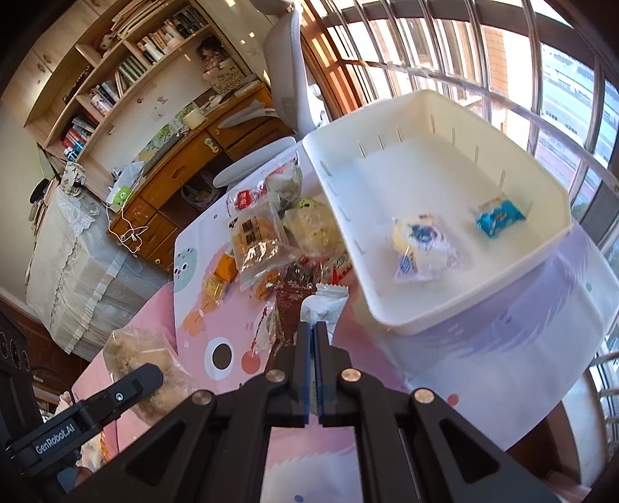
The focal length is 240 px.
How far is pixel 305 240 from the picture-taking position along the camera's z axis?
0.284 meters

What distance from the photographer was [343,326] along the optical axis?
0.873 ft

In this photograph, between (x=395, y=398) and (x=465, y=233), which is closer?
(x=395, y=398)

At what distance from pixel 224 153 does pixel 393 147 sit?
0.951 m

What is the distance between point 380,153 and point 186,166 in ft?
3.303

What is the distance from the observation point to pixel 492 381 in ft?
0.536

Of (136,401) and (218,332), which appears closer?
(136,401)

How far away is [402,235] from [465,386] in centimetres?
17.4

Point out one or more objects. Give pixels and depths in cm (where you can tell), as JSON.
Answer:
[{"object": "small blue packet", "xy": [499, 217], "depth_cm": 20.5}, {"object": "window bars", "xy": [503, 58]}, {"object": "yellow-and-blue packet", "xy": [422, 248], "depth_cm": 21.4}, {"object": "white bin", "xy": [437, 310], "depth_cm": 15.0}]

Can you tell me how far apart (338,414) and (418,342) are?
191mm

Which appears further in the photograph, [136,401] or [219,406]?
[136,401]

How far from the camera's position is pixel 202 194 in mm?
1472

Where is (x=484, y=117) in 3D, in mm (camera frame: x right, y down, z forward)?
(364, -310, 317)

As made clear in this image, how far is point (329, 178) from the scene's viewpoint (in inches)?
15.21

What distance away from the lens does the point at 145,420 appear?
113mm

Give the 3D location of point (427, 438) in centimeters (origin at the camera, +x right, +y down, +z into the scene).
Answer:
(3.3, 4.9, 4.8)

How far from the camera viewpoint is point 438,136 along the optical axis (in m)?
0.329

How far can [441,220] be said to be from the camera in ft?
0.878
